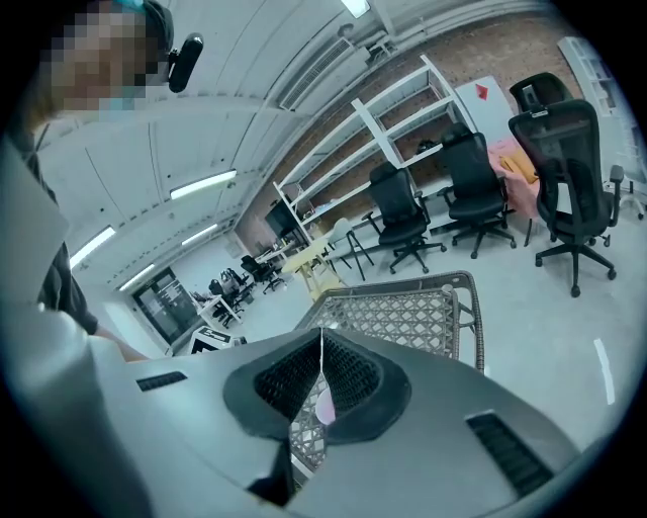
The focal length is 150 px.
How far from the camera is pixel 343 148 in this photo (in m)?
2.118

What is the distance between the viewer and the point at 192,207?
2880 millimetres

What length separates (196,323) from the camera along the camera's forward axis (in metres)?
3.258

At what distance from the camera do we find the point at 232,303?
12.807 feet

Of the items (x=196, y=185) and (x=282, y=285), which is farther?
(x=282, y=285)

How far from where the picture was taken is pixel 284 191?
323.7 centimetres

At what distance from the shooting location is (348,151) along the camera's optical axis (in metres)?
2.107

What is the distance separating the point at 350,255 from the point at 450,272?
88.90 inches

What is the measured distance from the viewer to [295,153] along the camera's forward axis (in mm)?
2609

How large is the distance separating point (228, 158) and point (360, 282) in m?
3.042

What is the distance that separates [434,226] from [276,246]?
412.7 centimetres

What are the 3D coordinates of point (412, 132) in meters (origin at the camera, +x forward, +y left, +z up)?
(1.481, -1.138, 1.653)

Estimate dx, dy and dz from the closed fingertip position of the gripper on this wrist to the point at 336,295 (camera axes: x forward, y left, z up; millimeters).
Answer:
(543, -54, -105)

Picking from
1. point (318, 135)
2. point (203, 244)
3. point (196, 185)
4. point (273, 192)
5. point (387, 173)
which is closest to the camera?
point (387, 173)

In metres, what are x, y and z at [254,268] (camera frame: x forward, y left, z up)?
(3.795, 1.859, -0.244)

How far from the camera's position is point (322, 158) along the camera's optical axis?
91.65 inches

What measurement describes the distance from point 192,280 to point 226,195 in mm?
3209

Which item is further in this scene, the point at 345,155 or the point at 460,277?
the point at 345,155

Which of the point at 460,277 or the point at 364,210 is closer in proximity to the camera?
the point at 460,277

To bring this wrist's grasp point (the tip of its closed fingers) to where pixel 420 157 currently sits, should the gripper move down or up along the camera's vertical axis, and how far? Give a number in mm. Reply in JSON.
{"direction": "up", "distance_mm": 1124}

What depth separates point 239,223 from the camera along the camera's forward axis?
213.79 inches

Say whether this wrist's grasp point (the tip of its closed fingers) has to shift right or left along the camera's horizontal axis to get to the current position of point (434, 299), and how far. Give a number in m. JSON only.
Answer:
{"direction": "right", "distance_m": 0.294}

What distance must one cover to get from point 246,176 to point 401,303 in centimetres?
402.0

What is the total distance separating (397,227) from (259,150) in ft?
9.821

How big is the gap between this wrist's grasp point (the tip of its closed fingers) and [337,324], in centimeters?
44.4

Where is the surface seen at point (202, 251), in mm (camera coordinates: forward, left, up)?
(4656, 4416, 286)

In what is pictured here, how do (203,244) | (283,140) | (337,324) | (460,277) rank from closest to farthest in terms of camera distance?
(460,277) → (337,324) → (283,140) → (203,244)
